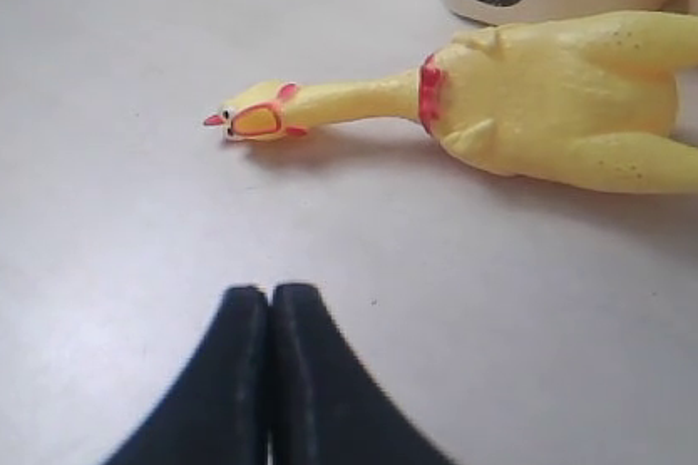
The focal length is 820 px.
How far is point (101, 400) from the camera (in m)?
0.43
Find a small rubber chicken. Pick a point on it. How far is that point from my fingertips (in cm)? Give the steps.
Where the fingertips would meet: at (266, 343), depth ~ 12.0 cm
Small rubber chicken: at (568, 101), depth ~ 42.2 cm
Ahead = object depth - fingertip depth = 42.2 - 12.0 = 30.2 cm
Right of the fingertips ~ 15.2 cm
Down from the fingertips ~ -4.4 cm
Straight-line distance = sqrt(ahead**2 + right**2 + down**2) = sqrt(30.2**2 + 15.2**2 + (-4.4)**2) = 34.1 cm
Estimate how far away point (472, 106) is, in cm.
45.6
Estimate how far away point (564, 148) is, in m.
0.42
